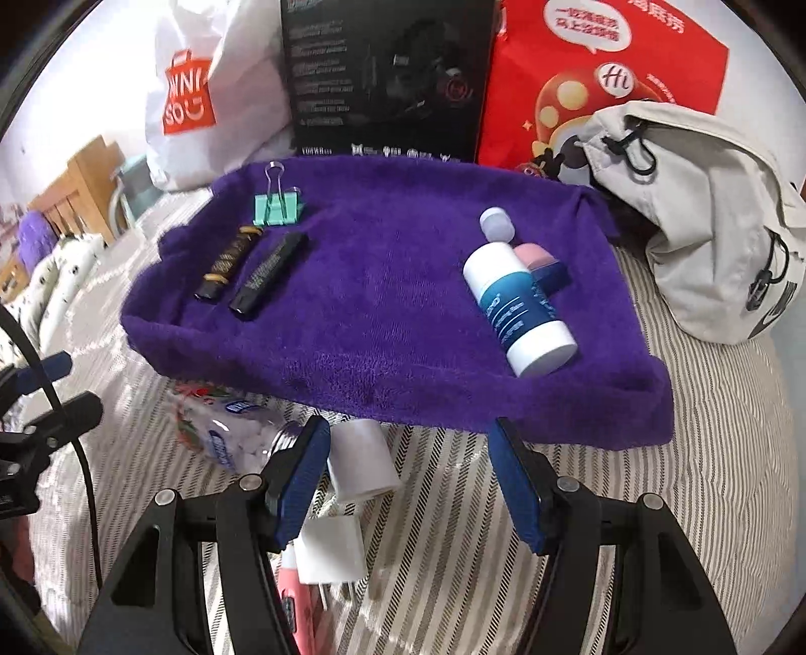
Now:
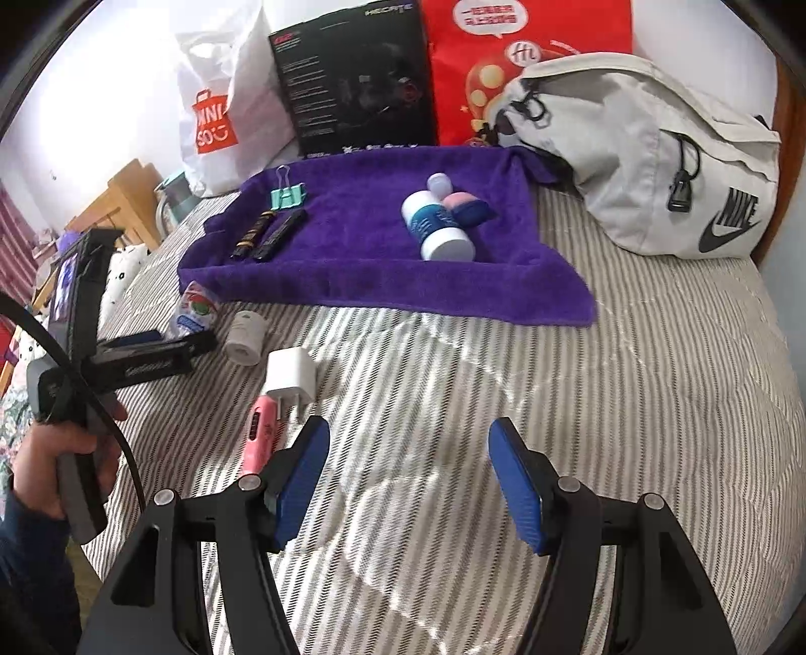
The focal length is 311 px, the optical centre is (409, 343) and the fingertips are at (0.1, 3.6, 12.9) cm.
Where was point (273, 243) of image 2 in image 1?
[261, 286]
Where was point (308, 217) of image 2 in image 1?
[310, 245]
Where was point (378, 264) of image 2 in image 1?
[458, 380]
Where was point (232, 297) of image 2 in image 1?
[200, 374]
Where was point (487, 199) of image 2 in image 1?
[556, 255]
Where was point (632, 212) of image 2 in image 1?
[710, 302]
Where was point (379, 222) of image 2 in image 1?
[417, 271]
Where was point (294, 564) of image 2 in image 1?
out of view
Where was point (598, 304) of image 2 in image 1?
[674, 410]
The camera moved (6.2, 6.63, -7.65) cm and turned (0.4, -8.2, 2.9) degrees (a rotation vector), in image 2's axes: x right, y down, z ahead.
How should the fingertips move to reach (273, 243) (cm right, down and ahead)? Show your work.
Same point in image 1: (261, 286)
Lens distortion: too large to triangulate
Estimated depth ≈ 26.9 cm
Right of the camera ≈ -13.2 cm
Down from the camera ≈ -9.7 cm
From the fingertips = (right, down, depth) - fingertips = (-13.2, -9.7, 26.9) - (0.1, 3.6, 12.9) = (-13.3, -13.3, 14.0) cm
Between the fingers? no
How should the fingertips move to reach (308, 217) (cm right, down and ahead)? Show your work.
Same point in image 1: (310, 245)
Lens distortion: too large to triangulate
Estimated depth ≈ 30.2 cm
Right of the camera ≈ -10.9 cm
Down from the camera ≈ -13.5 cm
From the fingertips = (right, down, depth) - fingertips = (-10.9, -13.5, 30.2) - (0.1, 3.6, 12.9) = (-11.0, -17.1, 17.3) cm
Between the fingers? no
